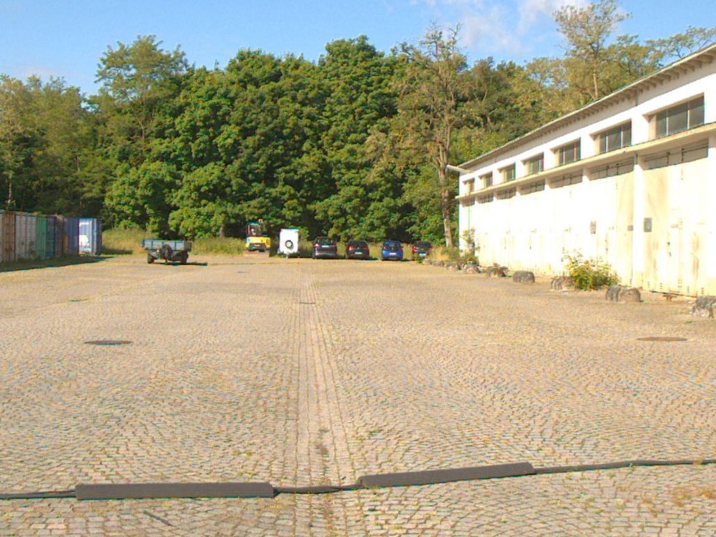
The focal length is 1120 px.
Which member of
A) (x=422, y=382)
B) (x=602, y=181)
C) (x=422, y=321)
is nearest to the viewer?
(x=422, y=382)

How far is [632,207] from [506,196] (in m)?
20.8

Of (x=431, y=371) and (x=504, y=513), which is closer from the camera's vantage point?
(x=504, y=513)

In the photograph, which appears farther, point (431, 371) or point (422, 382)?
point (431, 371)

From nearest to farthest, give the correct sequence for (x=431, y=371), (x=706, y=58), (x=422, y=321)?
(x=431, y=371)
(x=422, y=321)
(x=706, y=58)

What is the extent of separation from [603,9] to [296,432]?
68.7 metres

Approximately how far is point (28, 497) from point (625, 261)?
97.6 ft

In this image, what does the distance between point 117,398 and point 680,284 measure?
21.8 metres

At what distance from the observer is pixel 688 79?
28.5 meters

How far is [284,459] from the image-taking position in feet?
26.6

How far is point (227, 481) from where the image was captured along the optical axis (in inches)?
285

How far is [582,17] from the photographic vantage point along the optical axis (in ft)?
236

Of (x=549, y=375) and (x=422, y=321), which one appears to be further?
(x=422, y=321)

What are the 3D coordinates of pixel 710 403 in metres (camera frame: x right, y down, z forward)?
(3.17, 1.15, 10.26)

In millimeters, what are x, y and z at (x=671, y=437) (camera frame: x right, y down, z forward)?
(2391, 1233, 8706)

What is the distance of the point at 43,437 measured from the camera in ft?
27.7

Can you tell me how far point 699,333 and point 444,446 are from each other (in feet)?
31.7

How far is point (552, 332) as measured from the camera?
17.7m

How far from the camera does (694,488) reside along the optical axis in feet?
22.8

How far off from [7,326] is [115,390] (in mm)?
9442

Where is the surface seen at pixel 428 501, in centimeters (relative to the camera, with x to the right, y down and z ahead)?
(42, 135, 686)

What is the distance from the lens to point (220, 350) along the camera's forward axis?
15.3m

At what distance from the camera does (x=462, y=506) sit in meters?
6.65
